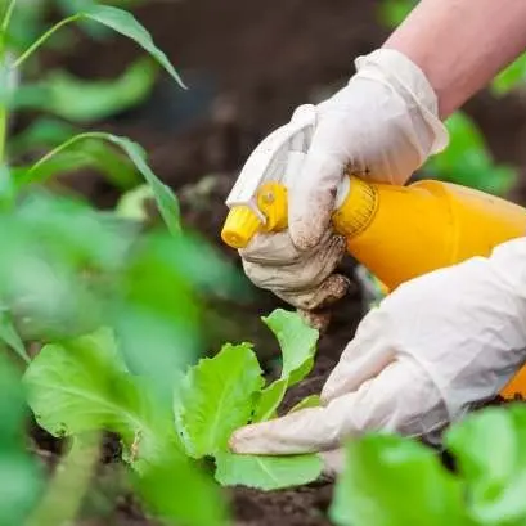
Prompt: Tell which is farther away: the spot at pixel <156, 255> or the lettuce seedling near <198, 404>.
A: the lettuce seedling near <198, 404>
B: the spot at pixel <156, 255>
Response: A

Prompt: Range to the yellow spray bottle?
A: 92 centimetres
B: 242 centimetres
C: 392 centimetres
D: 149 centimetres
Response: D

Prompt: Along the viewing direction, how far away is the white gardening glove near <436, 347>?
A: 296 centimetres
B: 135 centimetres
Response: B

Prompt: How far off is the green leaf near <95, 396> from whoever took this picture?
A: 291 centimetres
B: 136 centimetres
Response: B

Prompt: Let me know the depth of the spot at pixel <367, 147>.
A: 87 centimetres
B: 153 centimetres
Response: B

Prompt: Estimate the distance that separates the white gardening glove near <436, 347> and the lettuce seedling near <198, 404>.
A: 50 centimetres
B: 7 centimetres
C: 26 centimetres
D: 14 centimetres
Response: D

